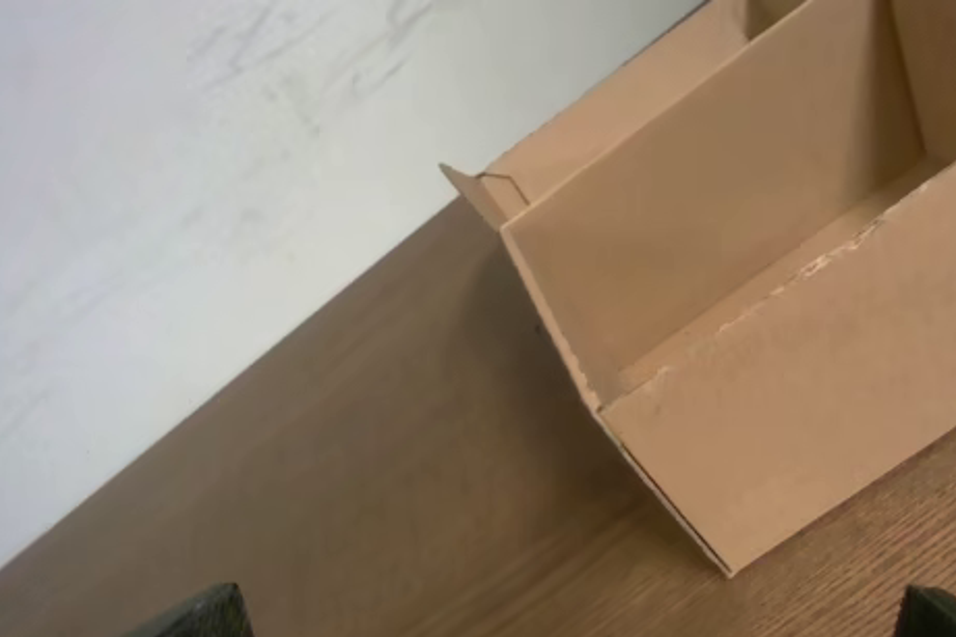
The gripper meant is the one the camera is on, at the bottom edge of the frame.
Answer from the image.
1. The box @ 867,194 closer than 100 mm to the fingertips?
Nope.
